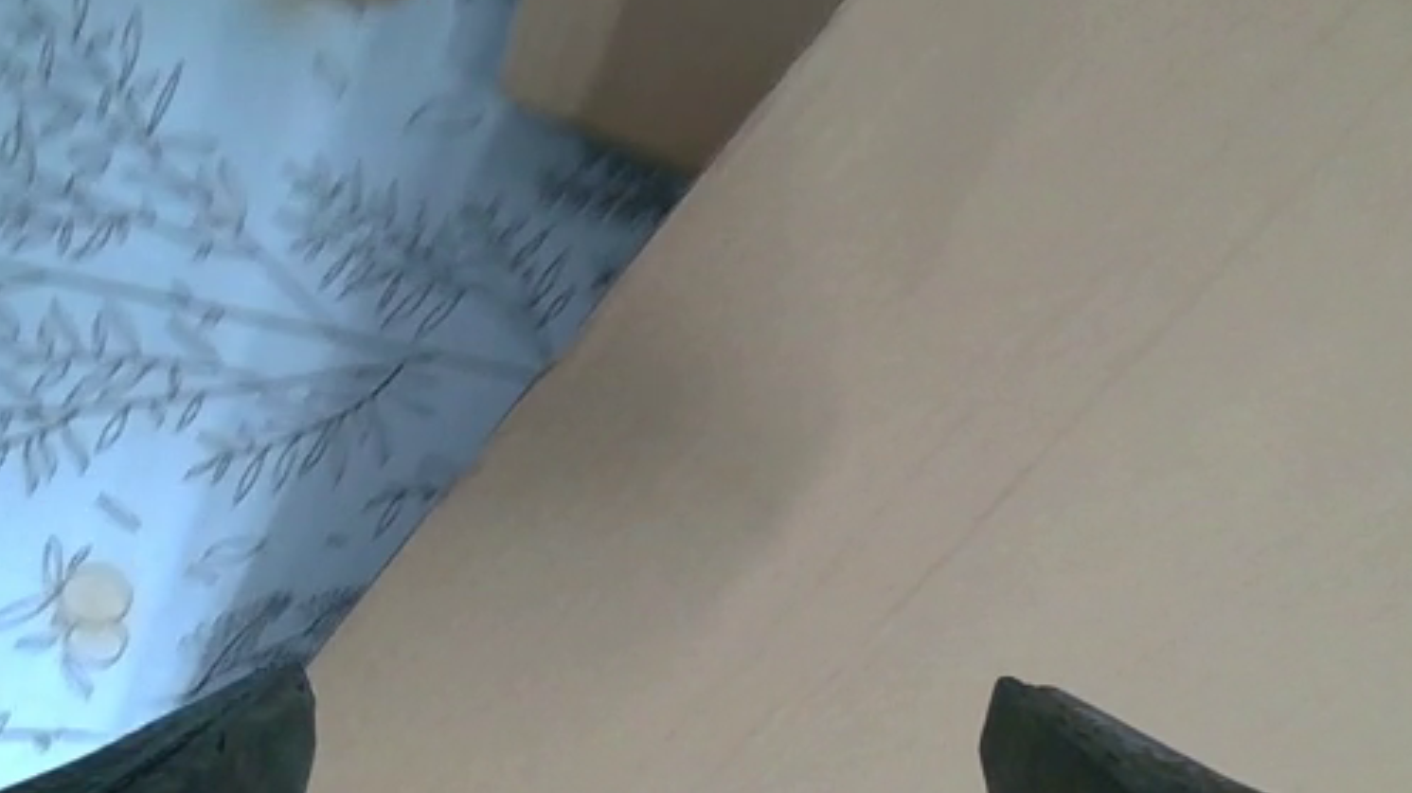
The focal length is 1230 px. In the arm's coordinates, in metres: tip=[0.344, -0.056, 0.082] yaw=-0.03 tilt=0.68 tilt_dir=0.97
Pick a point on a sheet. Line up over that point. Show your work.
Sheet: pixel (29, 260)
Spot straight below the gripper: (483, 553)
Error right in the image: about -0.064 m
Error up in the image: about 0.051 m
Image right, in the arm's axes = (cos(yaw), sin(yaw)) = (cos(-0.03), sin(-0.03)) = (1.000, -0.030)
Image up, in the arm's axes = (-sin(yaw), cos(yaw)) = (0.030, 1.000)
Move = error right * image right + error up * image up = -0.064 * (1.000, -0.030) + 0.051 * (0.030, 1.000) = (-0.062, 0.053) m
Goal = tip + move = (0.344, -0.056) + (-0.062, 0.053) = (0.282, -0.003) m
Distance to move = sqrt((-0.062)^2 + 0.053^2) = 0.082 m
Lined up already (within 0.02 m)? 0.082 >= 0.02, so no
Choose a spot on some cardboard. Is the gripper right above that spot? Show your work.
Cardboard: pixel (1217, 359)
Spot straight below the gripper: (483, 553)
Error right in the image: about 0.129 m
Error up in the image: about 0.030 m
Image right, in the arm's axes = (cos(yaw), sin(yaw)) = (cos(-0.03), sin(-0.03)) = (1.000, -0.030)
Image up, in the arm's axes = (-sin(yaw), cos(yaw)) = (0.030, 1.000)
Move = error right * image right + error up * image up = 0.129 * (1.000, -0.030) + 0.030 * (0.030, 1.000) = (0.130, 0.026) m
Goal = tip + move = (0.344, -0.056) + (0.130, 0.026) = (0.474, -0.030) m
Distance to move = sqrt(0.130^2 + 0.026^2) = 0.133 m
Lined up (within 0.02 m)? 0.133 >= 0.02, so no
